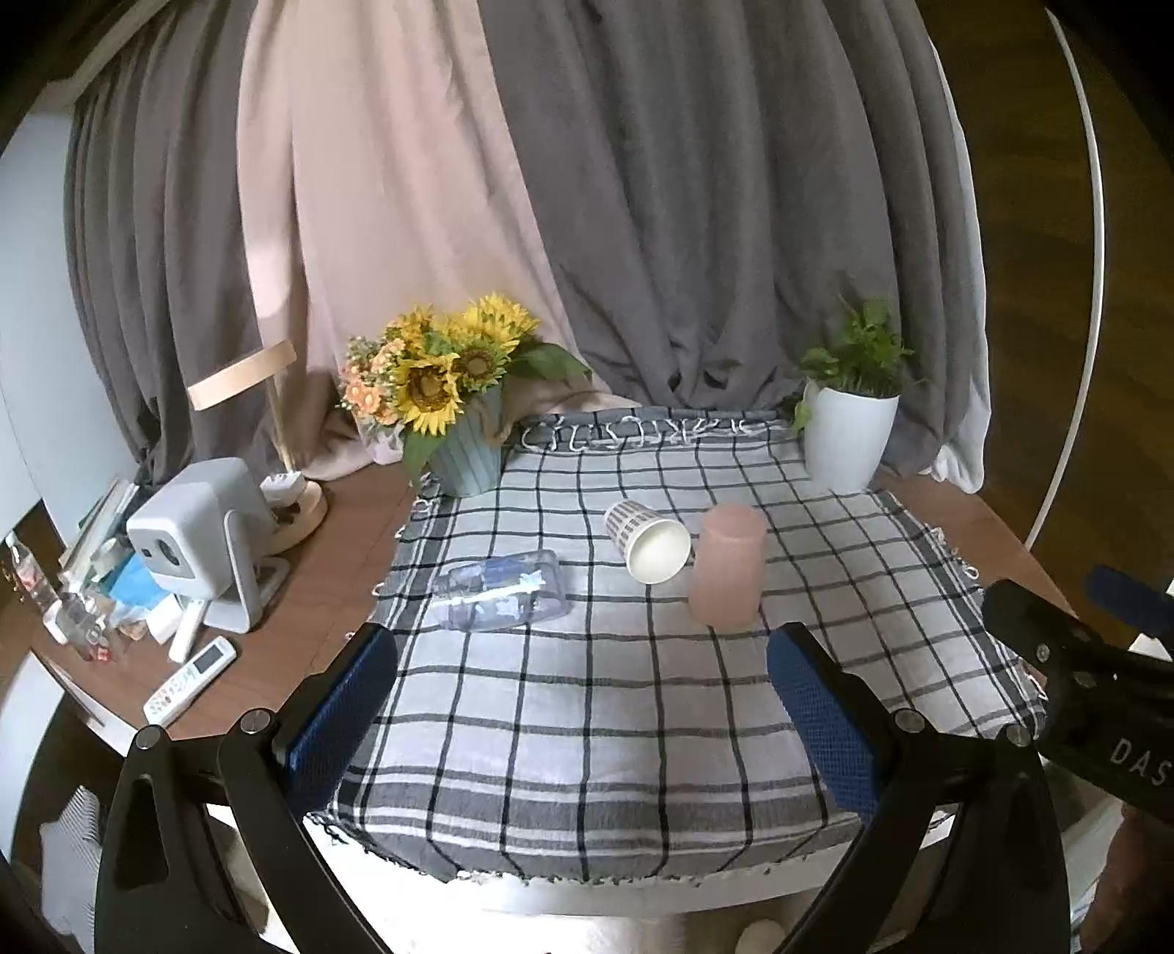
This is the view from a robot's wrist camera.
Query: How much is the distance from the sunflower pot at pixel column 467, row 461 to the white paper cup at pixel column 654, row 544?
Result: Approximately 0.294 metres.
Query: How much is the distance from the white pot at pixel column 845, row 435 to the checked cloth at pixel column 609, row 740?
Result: Approximately 0.472 metres.
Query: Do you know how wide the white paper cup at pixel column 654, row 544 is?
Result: Around 0.066 metres across.
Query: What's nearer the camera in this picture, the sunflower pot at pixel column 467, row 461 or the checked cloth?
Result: The checked cloth sits closer.
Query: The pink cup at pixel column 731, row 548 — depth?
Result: Estimated at 0.364 metres.
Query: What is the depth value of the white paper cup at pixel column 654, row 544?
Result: It's 0.459 metres away.
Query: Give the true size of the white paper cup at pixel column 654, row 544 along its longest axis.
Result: It measures roughly 0.096 metres.
